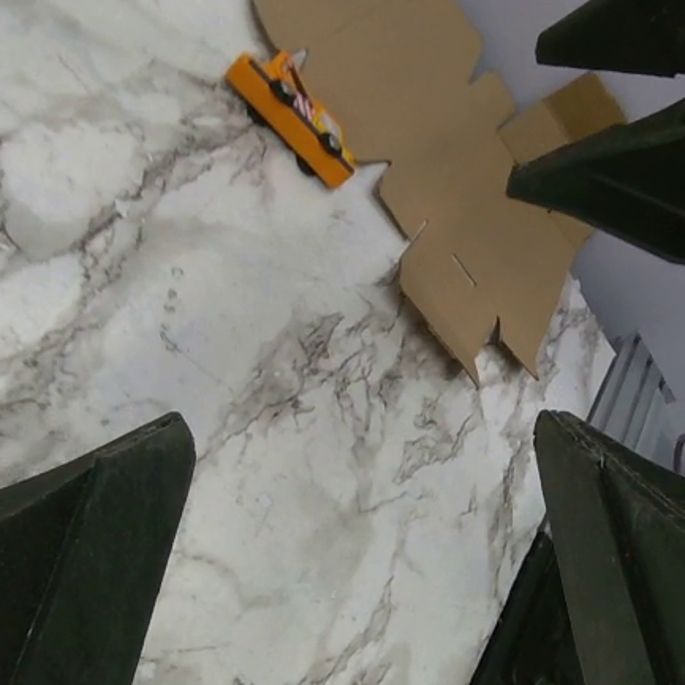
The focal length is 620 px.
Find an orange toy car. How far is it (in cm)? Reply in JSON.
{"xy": [272, 90], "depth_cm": 34.2}
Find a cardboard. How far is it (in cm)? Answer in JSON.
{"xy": [393, 51], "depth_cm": 48.0}
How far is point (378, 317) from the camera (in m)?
0.383
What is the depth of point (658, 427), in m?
0.635
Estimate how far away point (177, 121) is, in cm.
31.6
